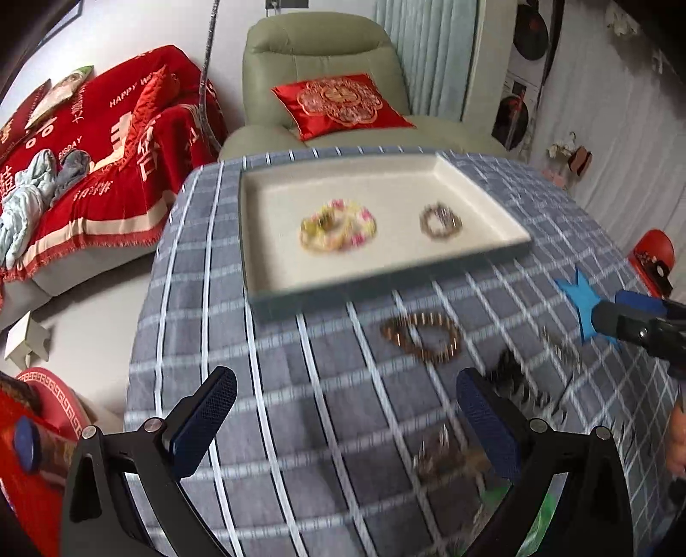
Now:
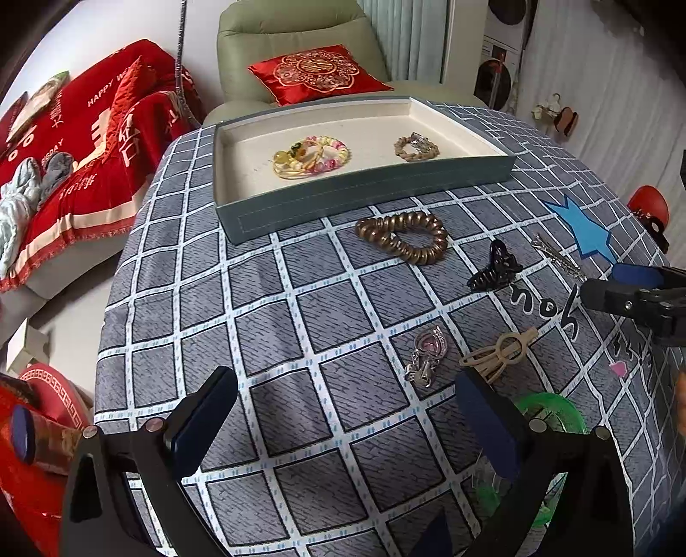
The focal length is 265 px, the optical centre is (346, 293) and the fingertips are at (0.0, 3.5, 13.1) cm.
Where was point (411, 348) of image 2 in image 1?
[419, 444]
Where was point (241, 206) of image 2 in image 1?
[273, 300]
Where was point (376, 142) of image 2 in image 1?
[402, 212]
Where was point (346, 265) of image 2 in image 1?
[368, 359]
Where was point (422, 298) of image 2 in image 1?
[433, 397]
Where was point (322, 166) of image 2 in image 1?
[349, 242]
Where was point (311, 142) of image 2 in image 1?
[337, 207]
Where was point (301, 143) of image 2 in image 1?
[328, 211]
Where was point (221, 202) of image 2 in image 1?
[250, 283]
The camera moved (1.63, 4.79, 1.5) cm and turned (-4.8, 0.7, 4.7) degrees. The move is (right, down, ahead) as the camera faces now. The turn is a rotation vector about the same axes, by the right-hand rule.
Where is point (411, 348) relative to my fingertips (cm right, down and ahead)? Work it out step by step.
In image 1: (419, 444)
Lens distortion: too large to triangulate
Estimated depth ≈ 13.4 cm
Right of the camera ≈ 3.4 cm
Down from the camera ≈ 2.9 cm
From the fingertips = (right, down, depth) - fingertips = (3.4, 2.9, 13.4) - (0.0, 3.5, 13.1) = (3.4, -0.6, 0.3) cm
Between the fingers? maybe
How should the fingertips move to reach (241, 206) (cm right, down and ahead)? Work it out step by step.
In image 1: (273, 300)
Lens distortion: too large to triangulate
Estimated depth ≈ 15.3 cm
Right of the camera ≈ -6.7 cm
Down from the camera ≈ -5.5 cm
From the fingertips = (right, down, depth) - fingertips = (-6.7, -5.5, 15.3) - (0.0, 3.5, 13.1) = (-6.7, -9.0, 2.2) cm
Between the fingers? no
